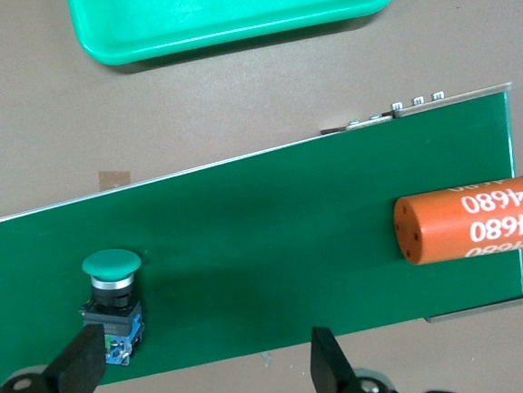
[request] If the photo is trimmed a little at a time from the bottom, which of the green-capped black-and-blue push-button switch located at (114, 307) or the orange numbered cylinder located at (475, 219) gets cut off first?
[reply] the green-capped black-and-blue push-button switch
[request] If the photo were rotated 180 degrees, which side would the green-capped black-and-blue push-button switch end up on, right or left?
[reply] right
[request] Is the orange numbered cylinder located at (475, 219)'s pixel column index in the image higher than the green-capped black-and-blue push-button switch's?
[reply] yes
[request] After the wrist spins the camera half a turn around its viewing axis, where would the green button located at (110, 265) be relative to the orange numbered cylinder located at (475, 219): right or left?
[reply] right
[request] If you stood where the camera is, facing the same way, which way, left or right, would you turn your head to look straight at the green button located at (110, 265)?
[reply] left
